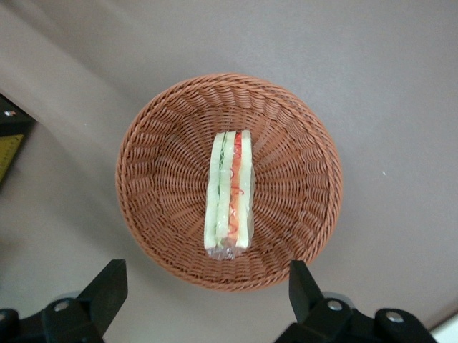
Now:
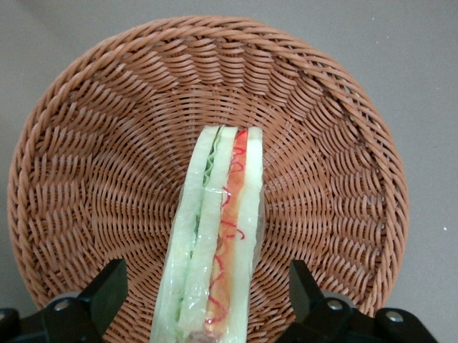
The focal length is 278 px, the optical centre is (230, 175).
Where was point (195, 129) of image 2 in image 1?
[211, 135]
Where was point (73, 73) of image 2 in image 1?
[140, 118]
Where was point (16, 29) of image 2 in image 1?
[98, 92]
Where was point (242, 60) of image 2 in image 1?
[232, 93]
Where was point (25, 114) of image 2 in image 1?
[110, 141]
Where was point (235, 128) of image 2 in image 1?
[234, 132]
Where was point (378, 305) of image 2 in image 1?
[331, 224]
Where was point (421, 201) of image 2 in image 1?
[364, 157]
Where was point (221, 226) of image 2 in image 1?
[231, 189]
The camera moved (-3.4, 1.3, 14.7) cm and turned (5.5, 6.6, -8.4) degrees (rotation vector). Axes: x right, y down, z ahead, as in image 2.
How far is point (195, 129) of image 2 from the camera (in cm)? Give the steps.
Match in image 1: (211, 135)
Lens distortion: small
Without the rotation = (211, 135) rotated by (-5.5, -6.6, 8.4) degrees = (183, 157)
Disparity in y = 157 - 129 = 28 px
Pixels from centre = 157 - 175 = -18 px
Depth = (focal length · move down - pixels from centre · move ahead) / disparity = (278 · 1.3 - (-18) · 14.7) / 28 = (361.4 - (-264.6)) / 28 = 626 / 28 = 22.4 cm
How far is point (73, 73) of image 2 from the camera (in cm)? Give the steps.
Match in image 1: (140, 118)
Lens distortion: small
Without the rotation = (140, 118) rotated by (-5.5, -6.6, 8.4) degrees = (113, 128)
Disparity in y = 128 - 73 = 55 px
Pixels from centre = 128 - 175 = -47 px
Depth = (focal length · move down - pixels from centre · move ahead) / disparity = (278 · 1.3 - (-47) · 14.7) / 55 = (361.4 - (-690.9)) / 55 = 1052.3 / 55 = 19.1 cm
